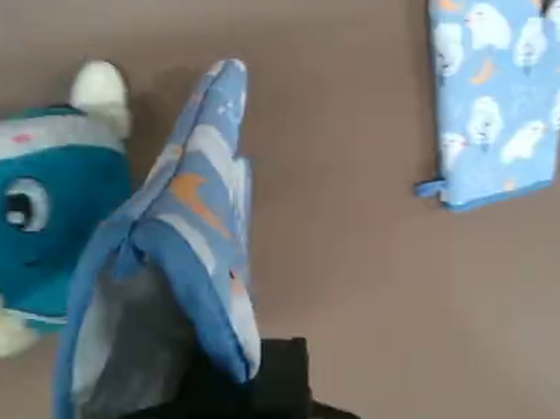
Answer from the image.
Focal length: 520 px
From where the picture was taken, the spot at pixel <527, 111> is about 49 centimetres away.
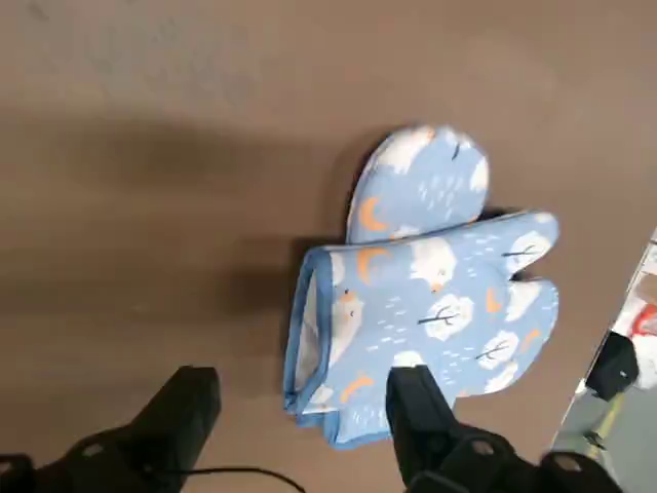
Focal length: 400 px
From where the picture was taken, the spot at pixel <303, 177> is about 25 centimetres away.
